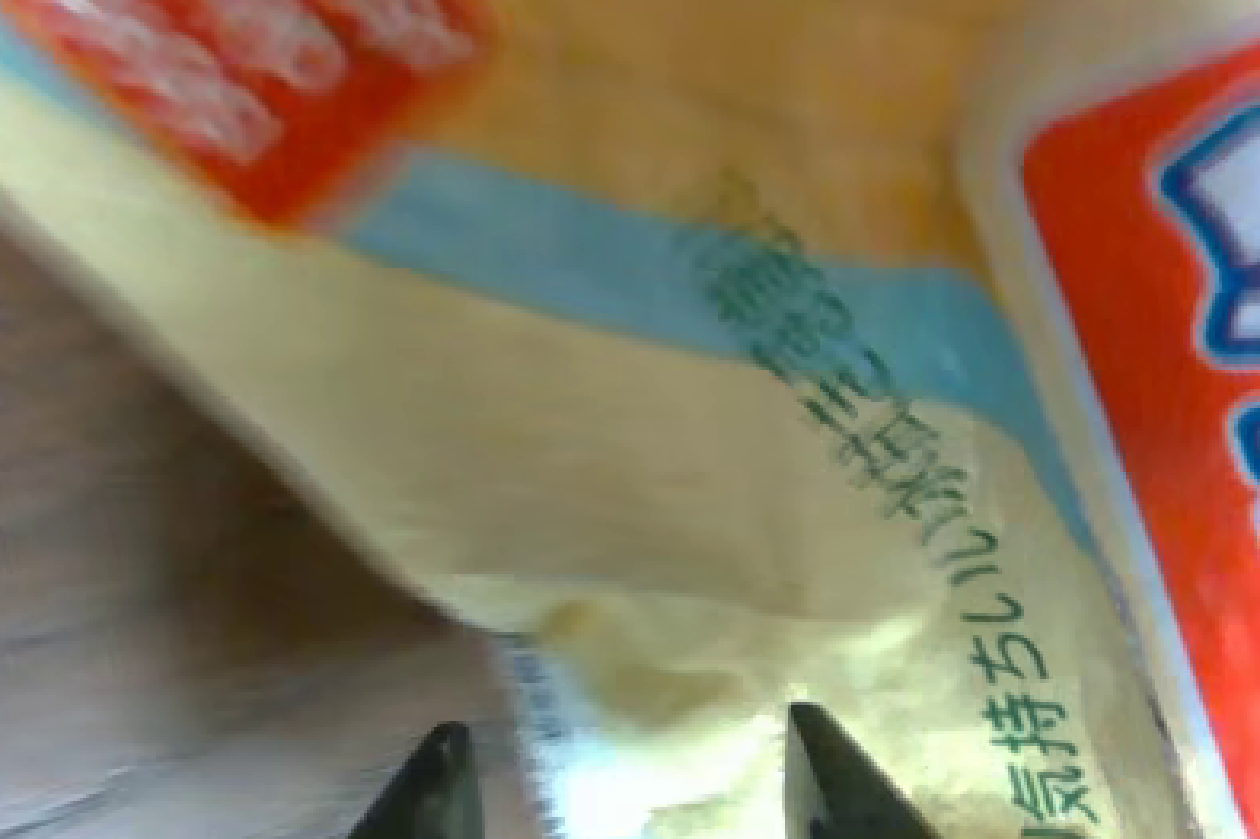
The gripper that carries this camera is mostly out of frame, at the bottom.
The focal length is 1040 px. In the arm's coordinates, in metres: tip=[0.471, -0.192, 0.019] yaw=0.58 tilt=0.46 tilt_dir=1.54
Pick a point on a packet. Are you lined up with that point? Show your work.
Packet: pixel (824, 259)
Where the gripper would land: (584, 779)
Offset right in the picture ~ 0.021 m
Offset up in the picture ~ 0.051 m
Picture right, in the arm's axes = (cos(yaw), sin(yaw)) = (cos(0.58), sin(0.58)) = (0.836, 0.548)
Picture up, in the arm's axes = (-sin(yaw), cos(yaw)) = (-0.548, 0.836)
Move = offset right * picture right + offset up * picture up = 0.021 * (0.836, 0.548) + 0.051 * (-0.548, 0.836) = (-0.010, 0.054) m
New position = tip + move = (0.471, -0.192) + (-0.010, 0.054) = (0.461, -0.138) m
Distance to move = sqrt((-0.010)**2 + 0.054**2) = 0.055 m
Lined up (within 0.02 m)? 0.055 >= 0.02, so no
